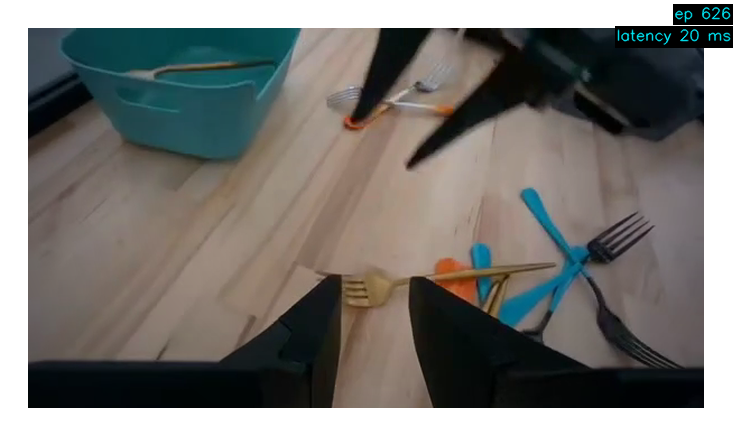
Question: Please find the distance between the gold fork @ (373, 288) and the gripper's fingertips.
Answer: ~165 mm

